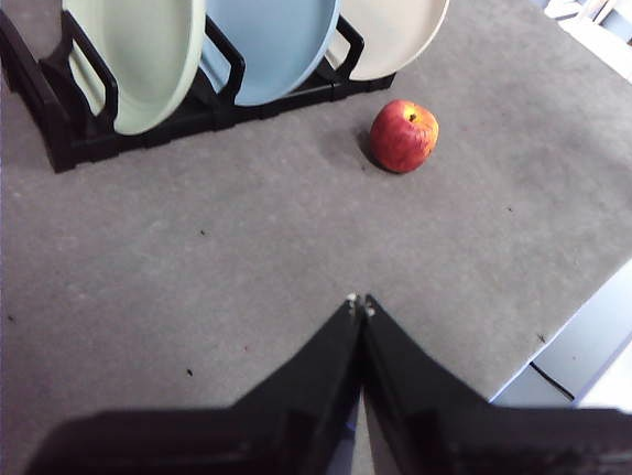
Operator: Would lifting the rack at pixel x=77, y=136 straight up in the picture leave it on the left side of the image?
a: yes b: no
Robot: a
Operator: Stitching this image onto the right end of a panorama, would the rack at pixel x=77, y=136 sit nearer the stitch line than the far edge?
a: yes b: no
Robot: a
